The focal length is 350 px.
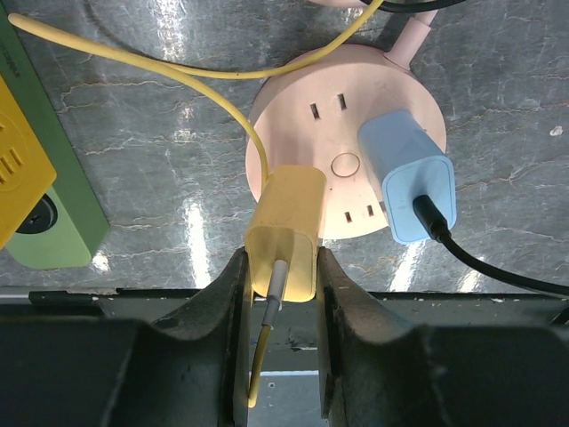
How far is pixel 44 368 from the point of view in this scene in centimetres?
3.2

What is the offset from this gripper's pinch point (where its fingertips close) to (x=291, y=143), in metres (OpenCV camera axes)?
(0.002, -0.052, 0.016)

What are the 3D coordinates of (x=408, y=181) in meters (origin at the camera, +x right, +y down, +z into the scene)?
(0.045, -0.012, 0.131)

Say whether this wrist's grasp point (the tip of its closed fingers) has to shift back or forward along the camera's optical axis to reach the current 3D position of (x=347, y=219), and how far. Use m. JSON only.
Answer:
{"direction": "forward", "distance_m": 0.048}

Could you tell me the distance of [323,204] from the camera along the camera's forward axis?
0.470 feet

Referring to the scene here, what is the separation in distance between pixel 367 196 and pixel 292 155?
49 mm

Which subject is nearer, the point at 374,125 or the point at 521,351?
the point at 521,351

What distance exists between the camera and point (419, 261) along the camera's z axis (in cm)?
26.8

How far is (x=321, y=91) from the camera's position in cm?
15.0

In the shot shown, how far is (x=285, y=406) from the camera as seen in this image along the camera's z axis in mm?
416

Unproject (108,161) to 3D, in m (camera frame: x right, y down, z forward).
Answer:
(-0.103, -0.030, 0.197)

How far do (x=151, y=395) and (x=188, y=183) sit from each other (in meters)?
0.18

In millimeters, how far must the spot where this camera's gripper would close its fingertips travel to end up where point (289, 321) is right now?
173

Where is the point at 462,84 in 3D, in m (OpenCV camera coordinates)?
(0.091, -0.068, 0.181)

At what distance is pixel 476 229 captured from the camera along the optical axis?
9.83 inches

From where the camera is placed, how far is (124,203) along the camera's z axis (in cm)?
21.6

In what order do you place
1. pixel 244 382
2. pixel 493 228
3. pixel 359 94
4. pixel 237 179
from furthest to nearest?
1. pixel 493 228
2. pixel 237 179
3. pixel 359 94
4. pixel 244 382

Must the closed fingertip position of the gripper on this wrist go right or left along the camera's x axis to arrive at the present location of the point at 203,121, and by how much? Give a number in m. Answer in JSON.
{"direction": "left", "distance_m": 0.044}

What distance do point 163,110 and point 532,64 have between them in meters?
0.19

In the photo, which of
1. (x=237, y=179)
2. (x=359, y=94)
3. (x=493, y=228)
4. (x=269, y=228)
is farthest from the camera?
(x=493, y=228)

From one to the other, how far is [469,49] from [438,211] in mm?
96

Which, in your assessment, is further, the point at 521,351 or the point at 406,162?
the point at 406,162

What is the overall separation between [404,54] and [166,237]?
0.18 meters

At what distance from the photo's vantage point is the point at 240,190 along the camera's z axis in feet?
0.71

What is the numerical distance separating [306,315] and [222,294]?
0.22 metres

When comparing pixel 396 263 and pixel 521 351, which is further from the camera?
pixel 396 263

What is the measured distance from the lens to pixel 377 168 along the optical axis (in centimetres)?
13.8
